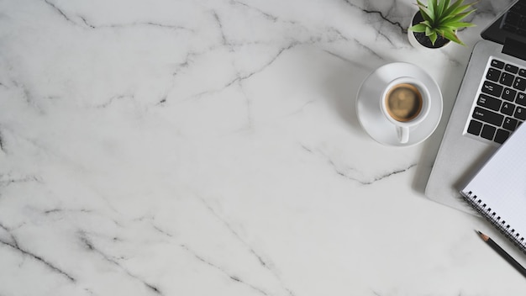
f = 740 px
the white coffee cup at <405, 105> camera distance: 98.2 centimeters
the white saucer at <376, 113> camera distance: 99.3 centimeters
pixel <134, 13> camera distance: 101.9 centimeters
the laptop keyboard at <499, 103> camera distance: 99.5 centimeters
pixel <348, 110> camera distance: 102.2 centimeters
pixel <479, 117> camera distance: 99.8 centimeters
